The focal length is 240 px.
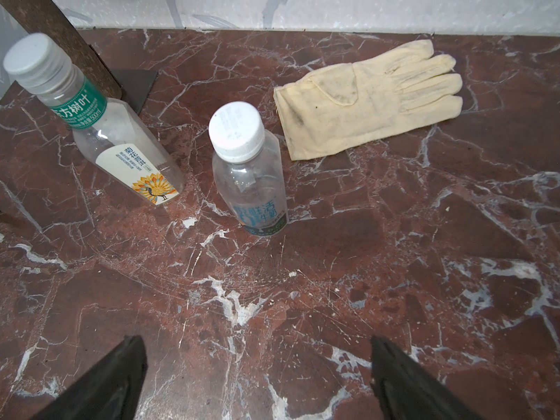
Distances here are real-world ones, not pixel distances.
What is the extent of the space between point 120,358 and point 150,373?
24.7 centimetres

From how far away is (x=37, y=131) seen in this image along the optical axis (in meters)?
0.415

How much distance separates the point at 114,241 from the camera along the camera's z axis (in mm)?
321

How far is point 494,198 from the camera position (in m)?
0.304

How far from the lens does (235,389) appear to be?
0.822 ft

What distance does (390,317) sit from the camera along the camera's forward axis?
10.49 inches

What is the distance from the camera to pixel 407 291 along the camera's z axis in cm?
27.5

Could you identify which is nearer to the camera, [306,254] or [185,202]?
[306,254]

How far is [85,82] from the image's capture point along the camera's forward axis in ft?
0.616

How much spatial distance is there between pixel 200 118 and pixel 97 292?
0.289 m

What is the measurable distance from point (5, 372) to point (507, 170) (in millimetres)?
675

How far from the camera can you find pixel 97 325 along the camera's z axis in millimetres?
282

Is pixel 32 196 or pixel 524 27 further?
pixel 524 27

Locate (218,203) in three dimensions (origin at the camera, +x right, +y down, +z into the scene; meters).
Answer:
(-0.088, -0.009, 0.330)

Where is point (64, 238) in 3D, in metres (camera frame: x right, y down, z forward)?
(-0.333, 0.041, 0.330)

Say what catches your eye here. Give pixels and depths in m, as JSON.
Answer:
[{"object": "table", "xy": [436, 291], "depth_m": 0.273}, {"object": "blue bottle", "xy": [250, 181], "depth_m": 0.191}]

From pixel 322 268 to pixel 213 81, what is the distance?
35.0 centimetres
